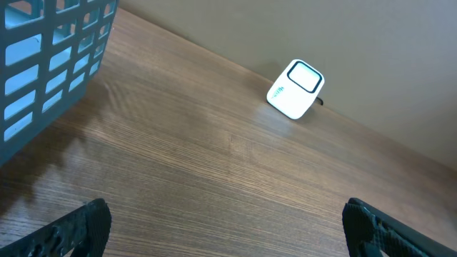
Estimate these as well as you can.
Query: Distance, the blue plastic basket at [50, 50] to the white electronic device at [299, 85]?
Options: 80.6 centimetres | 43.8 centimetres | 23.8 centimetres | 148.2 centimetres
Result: 43.8 centimetres
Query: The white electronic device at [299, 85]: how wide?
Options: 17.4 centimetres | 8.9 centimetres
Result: 8.9 centimetres
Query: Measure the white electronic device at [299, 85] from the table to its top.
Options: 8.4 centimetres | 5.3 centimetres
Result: 8.4 centimetres
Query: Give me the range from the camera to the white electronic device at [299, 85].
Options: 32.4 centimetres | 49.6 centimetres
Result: 49.6 centimetres
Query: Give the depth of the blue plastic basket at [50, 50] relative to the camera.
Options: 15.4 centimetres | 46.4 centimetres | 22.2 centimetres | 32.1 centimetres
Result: 15.4 centimetres
